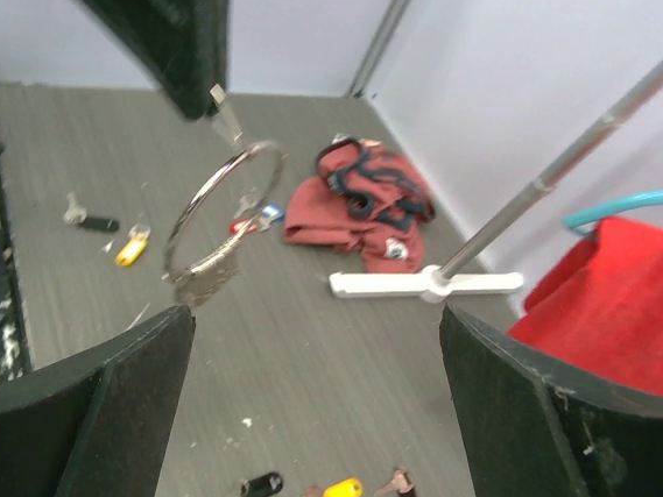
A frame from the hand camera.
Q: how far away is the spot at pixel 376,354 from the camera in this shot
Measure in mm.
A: 627 mm
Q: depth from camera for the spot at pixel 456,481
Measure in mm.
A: 557 mm
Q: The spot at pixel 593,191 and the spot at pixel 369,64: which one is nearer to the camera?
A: the spot at pixel 593,191
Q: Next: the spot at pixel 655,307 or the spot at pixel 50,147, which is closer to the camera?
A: the spot at pixel 655,307
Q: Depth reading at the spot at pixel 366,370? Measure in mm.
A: 605 mm
